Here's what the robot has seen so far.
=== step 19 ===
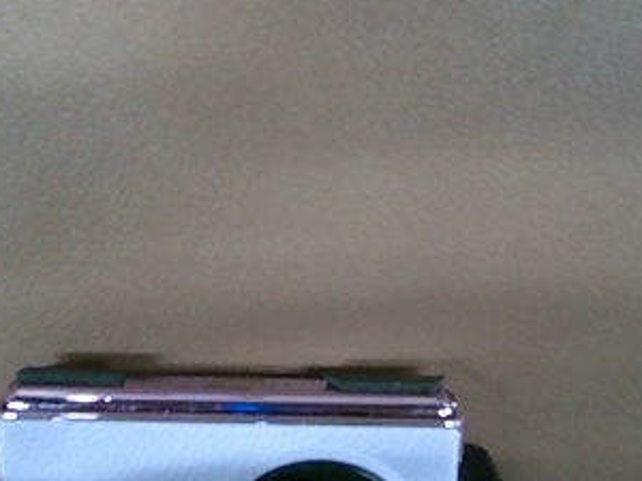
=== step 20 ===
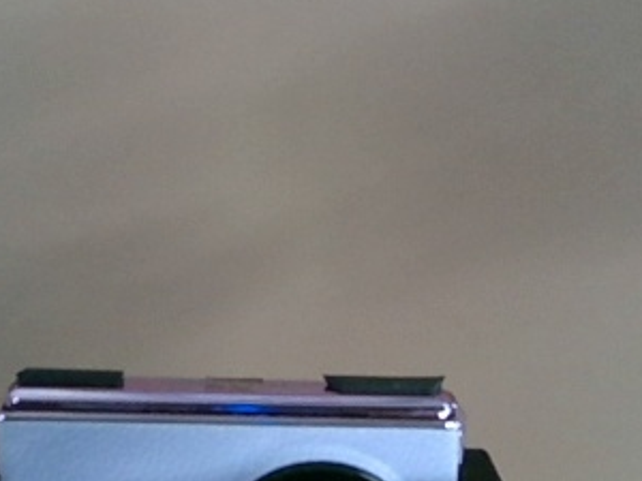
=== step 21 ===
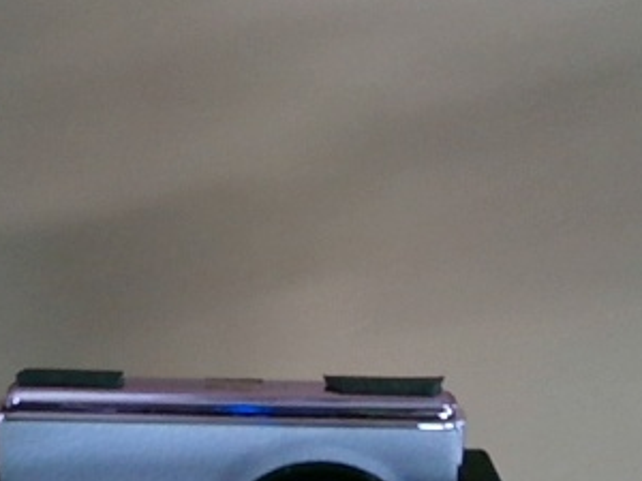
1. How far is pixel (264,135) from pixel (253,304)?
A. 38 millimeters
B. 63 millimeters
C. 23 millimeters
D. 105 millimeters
B
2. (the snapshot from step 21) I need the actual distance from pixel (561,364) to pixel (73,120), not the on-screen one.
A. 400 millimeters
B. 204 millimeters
B
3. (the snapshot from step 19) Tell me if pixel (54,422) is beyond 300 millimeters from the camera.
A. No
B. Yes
A
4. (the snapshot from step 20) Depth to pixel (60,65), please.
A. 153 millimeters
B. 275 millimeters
B
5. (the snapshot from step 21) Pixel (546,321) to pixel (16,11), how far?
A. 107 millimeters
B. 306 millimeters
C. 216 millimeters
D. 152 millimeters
C
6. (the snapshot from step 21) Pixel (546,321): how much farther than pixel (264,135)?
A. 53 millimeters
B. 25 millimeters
A
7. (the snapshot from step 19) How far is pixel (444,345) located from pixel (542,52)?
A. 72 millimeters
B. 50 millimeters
B
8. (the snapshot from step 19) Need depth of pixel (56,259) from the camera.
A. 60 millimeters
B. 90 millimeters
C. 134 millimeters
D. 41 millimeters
C
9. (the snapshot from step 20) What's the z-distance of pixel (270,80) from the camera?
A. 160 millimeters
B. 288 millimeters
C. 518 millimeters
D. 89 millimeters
B
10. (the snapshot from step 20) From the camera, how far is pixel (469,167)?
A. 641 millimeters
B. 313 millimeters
B
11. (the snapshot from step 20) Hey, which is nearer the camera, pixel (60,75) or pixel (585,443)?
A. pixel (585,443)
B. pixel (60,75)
B
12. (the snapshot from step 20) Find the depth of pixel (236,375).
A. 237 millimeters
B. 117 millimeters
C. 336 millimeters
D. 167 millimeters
C
